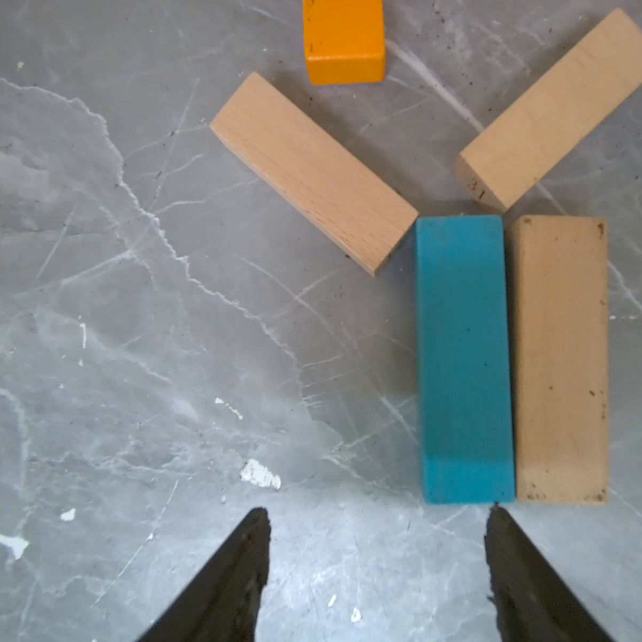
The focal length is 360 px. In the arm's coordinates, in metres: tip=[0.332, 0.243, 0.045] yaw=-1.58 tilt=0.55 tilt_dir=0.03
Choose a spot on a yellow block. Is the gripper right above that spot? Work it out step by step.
Yellow block: pixel (343, 23)
Spot straight below the gripper: (373, 476)
Offset right in the image ≈ -0.011 m
Offset up in the image ≈ 0.153 m
Image right, in the arm's axes = (cos(yaw), sin(yaw)) = (cos(-1.58), sin(-1.58)) = (-0.009, -1.000)
Image up, in the arm's axes = (-sin(yaw), cos(yaw)) = (1.000, -0.009)
Move = offset right × image right + offset up × image up = -0.011 × (-0.009, -1.000) + 0.153 × (1.000, -0.009) = (0.153, 0.010) m
Goal = tip + move = (0.332, 0.243) + (0.153, 0.010) = (0.485, 0.253) m
Distance to move = √(0.153² + 0.010²) = 0.153 m
Lined up (within 0.02 m)? 0.153 ≥ 0.02, so no
